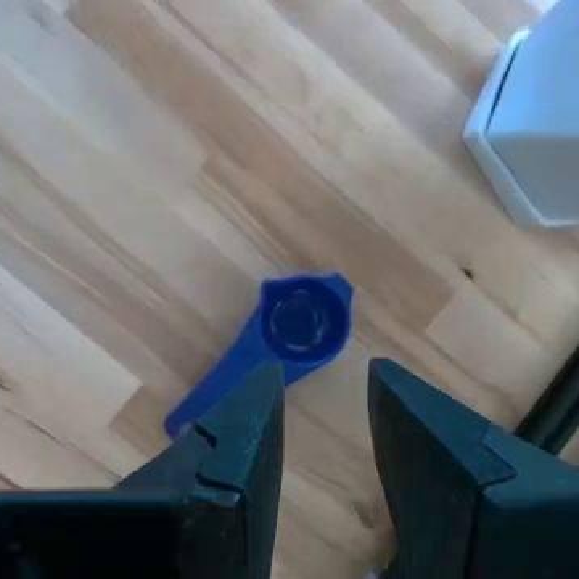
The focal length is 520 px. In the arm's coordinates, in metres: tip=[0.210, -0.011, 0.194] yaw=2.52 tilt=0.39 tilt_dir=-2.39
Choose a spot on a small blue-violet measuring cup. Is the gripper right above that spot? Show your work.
Small blue-violet measuring cup: pixel (296, 322)
Where the gripper would land: (273, 331)
Error right in the picture ~ 0.014 m
Error up in the picture ~ 0.005 m
Picture right, in the arm's axes = (cos(yaw), sin(yaw)) = (cos(2.52), sin(2.52)) = (-0.813, 0.582)
Picture up, in the arm's axes = (-sin(yaw), cos(yaw)) = (-0.582, -0.813)
Move = error right * picture right + error up * picture up = 0.014 * (-0.813, 0.582) + 0.005 * (-0.582, -0.813) = (-0.014, 0.004) m
Target = tip + move = (0.210, -0.011) + (-0.014, 0.004) = (0.196, -0.007) m
Distance to move = sqrt((-0.014)**2 + 0.004**2) = 0.015 m
Lined up (within 0.02 m)? 0.015 < 0.02, so yes
